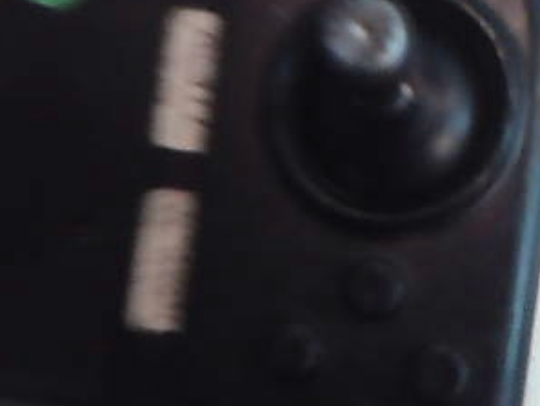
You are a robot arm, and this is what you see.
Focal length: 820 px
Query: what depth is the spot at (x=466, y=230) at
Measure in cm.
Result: 9.7 cm
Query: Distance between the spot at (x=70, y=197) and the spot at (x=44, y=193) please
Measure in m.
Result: 0.004 m
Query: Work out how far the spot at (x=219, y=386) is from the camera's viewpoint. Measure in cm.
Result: 10.6 cm
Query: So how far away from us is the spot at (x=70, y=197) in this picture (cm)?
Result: 12.4 cm
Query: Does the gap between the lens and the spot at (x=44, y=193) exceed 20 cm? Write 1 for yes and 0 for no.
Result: 0
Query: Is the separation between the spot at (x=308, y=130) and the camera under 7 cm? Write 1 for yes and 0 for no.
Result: 0
